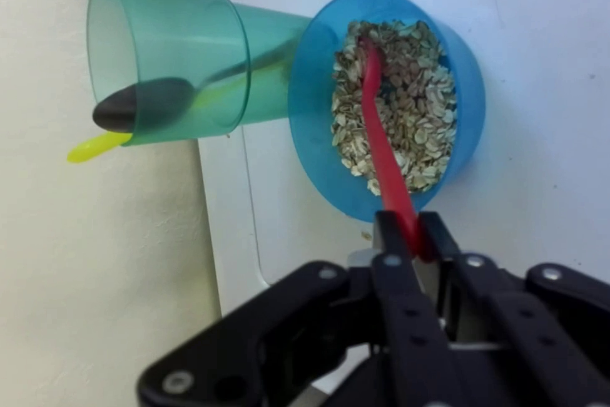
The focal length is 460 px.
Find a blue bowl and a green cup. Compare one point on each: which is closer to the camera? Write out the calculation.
Blue bowl: pixel (368, 4), depth ≈ 24.3 cm
Green cup: pixel (168, 31), depth ≈ 21.0 cm
Depths: 21.0 < 24.3
Closer to the camera: green cup
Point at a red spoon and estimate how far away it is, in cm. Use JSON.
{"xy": [396, 198], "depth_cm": 17.5}
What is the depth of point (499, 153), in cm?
23.9
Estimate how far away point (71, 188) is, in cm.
47.0
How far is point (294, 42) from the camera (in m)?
0.27
